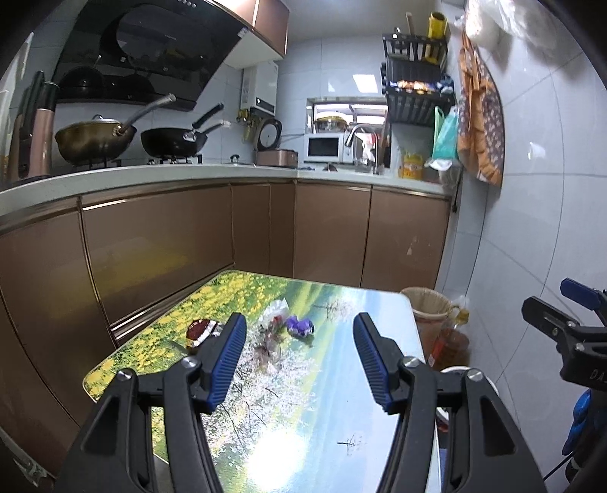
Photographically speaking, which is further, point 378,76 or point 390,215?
point 378,76

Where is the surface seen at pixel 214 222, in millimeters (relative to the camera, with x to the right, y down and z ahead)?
(-303, -117, 779)

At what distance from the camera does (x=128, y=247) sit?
471 mm

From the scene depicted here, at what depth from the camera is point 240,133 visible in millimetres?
1594

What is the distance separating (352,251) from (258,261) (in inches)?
22.24

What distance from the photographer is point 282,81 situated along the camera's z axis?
168.2 cm

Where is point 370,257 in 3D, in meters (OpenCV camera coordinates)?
(0.409, 0.015, 1.320)

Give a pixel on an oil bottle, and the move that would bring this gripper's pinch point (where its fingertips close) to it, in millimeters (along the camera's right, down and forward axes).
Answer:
[451, 345], offset (596, 324, 599)

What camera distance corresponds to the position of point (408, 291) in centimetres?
105.3

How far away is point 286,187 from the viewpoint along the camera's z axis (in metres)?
1.264

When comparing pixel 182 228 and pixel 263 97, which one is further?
pixel 263 97

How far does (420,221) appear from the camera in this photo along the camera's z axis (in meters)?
1.149

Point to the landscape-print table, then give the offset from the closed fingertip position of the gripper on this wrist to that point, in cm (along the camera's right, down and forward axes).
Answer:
(341, 379), offset (6.9, 17.4, 21.7)

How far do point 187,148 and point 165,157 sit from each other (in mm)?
111

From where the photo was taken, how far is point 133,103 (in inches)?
28.45

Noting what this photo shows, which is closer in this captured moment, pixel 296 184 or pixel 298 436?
pixel 298 436

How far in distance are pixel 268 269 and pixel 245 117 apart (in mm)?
1200

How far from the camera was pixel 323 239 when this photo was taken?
140.0 centimetres

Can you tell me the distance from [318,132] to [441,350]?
69.58 inches
